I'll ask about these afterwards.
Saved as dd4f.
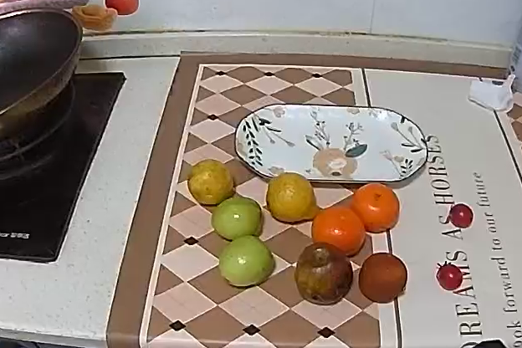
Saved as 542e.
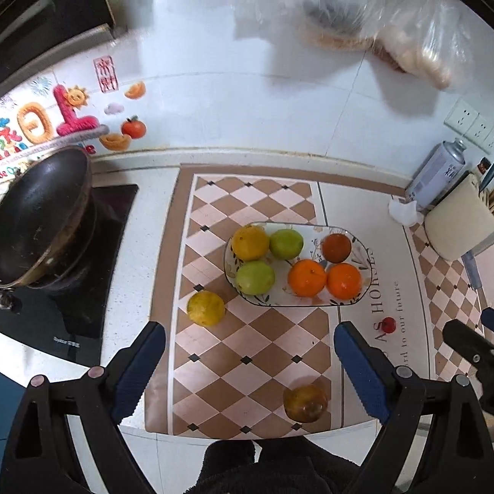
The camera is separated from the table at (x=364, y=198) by 52.3 centimetres.
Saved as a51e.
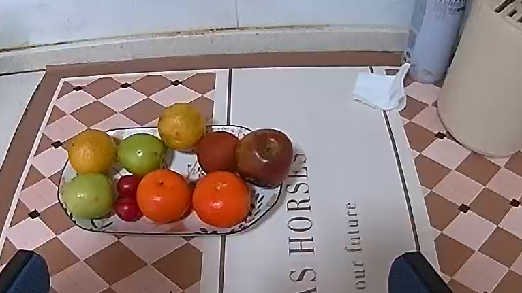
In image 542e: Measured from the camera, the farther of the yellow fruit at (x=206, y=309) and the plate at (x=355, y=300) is the plate.
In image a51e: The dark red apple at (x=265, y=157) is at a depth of 44.7 centimetres.
